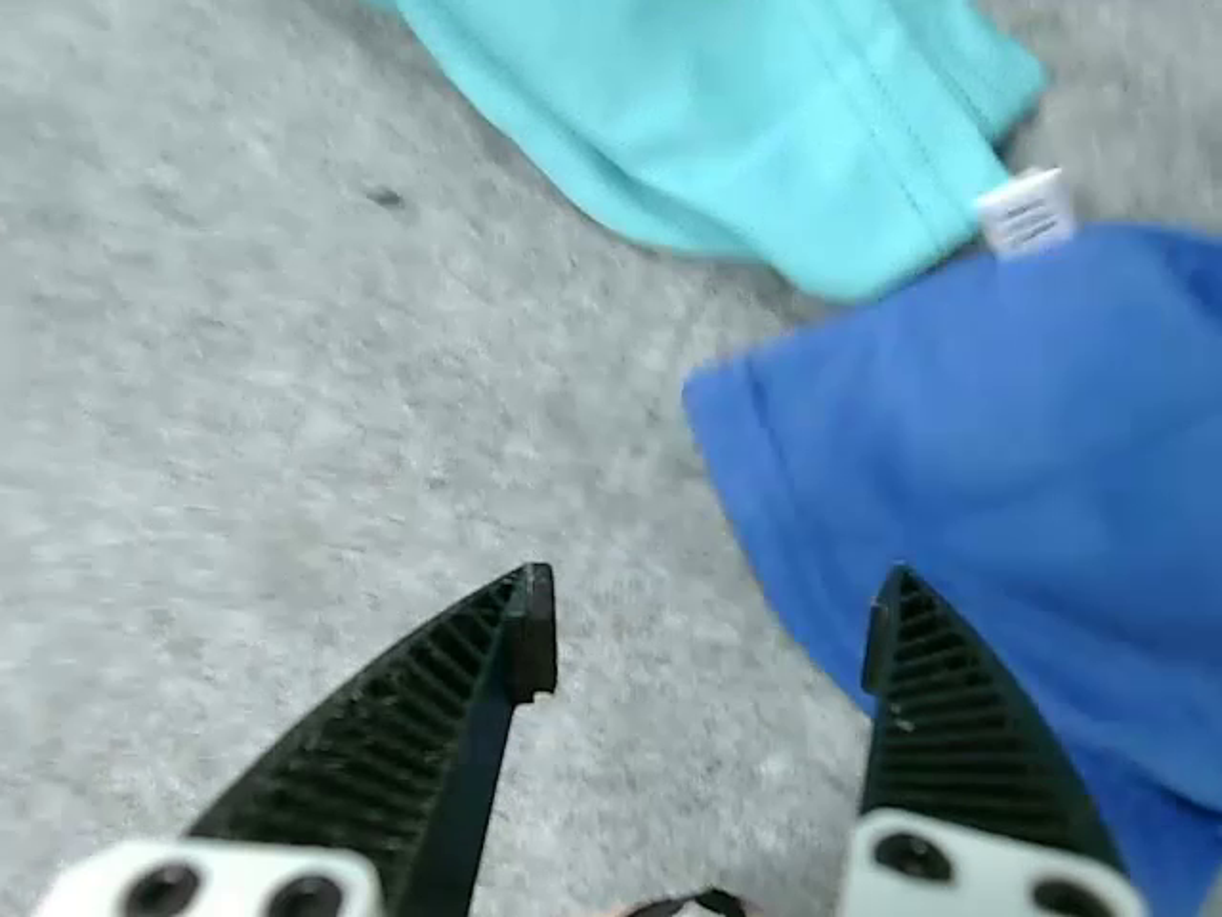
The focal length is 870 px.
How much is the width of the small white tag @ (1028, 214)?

0.7 inches.

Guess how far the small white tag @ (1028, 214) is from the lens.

7.1 inches.

